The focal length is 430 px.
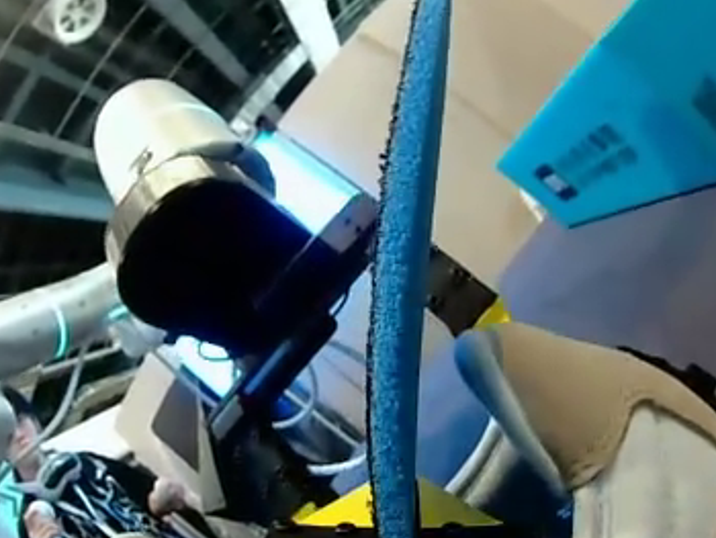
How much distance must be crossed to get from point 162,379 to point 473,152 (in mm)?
2171

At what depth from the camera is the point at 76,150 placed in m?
4.454

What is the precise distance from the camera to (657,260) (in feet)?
0.893

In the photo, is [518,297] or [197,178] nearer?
[197,178]

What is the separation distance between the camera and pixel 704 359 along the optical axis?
0.160 metres

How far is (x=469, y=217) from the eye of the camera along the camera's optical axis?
1.932 m

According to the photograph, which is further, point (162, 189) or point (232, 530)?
point (232, 530)

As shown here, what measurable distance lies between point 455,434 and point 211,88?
6.100 meters

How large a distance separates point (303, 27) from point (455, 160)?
410.8cm

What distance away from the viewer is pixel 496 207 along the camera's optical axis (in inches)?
75.32

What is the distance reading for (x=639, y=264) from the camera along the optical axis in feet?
0.976

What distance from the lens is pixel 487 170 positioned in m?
1.908

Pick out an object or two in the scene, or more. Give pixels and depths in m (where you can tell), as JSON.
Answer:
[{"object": "insole", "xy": [406, 230], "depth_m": 0.081}, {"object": "shoe", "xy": [639, 514]}]

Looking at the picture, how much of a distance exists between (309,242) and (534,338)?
0.383 ft

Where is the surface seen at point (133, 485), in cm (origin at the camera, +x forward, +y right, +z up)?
(105.8, -70.1, -62.3)

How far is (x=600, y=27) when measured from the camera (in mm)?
1731

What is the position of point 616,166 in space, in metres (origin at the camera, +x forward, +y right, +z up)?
(0.348, 0.240, 0.105)

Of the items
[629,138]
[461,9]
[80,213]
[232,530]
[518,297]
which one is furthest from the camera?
[80,213]
